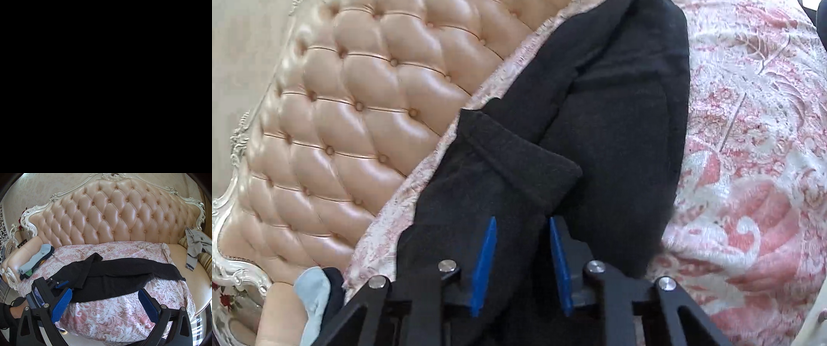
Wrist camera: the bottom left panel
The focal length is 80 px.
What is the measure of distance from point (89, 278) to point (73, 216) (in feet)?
1.904

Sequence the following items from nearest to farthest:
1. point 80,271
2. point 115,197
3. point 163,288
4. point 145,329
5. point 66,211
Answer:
point 145,329, point 163,288, point 80,271, point 115,197, point 66,211

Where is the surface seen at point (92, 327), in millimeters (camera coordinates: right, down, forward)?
(-35, 193, 192)

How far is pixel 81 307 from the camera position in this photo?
24.4cm

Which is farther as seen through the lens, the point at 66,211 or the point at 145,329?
the point at 66,211

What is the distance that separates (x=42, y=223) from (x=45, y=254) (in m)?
0.435

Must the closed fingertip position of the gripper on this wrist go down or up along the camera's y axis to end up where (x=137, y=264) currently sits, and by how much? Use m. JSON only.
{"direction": "up", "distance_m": 0.036}

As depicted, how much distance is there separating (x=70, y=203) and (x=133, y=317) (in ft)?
2.829

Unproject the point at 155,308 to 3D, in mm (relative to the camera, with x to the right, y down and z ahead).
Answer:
(52, 45, 62)

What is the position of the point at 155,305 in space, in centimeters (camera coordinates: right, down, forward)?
(5.4, 4.4, 6.7)

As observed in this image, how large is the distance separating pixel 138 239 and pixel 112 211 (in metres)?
0.313

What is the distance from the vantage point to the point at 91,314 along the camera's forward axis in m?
0.224

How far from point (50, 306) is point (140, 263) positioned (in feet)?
1.196

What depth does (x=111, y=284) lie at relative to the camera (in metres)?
0.279

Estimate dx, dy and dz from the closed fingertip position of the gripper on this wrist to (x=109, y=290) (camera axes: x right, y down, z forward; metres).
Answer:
(0.015, 0.053, 0.134)

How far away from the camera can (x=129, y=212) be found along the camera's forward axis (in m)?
0.508

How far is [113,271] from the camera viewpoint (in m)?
0.320

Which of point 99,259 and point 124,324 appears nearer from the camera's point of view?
point 124,324

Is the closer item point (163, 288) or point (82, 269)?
point (163, 288)

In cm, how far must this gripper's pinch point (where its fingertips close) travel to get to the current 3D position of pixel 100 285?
16.1

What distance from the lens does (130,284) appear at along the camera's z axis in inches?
10.96

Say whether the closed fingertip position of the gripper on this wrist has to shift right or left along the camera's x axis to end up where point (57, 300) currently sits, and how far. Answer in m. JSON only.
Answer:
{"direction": "left", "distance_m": 0.056}

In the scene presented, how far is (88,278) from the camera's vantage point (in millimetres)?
325

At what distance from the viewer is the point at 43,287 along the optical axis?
199 mm

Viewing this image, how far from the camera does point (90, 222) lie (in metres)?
0.601

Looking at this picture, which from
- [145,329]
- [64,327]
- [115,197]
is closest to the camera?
[145,329]

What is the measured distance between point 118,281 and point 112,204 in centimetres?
55.0
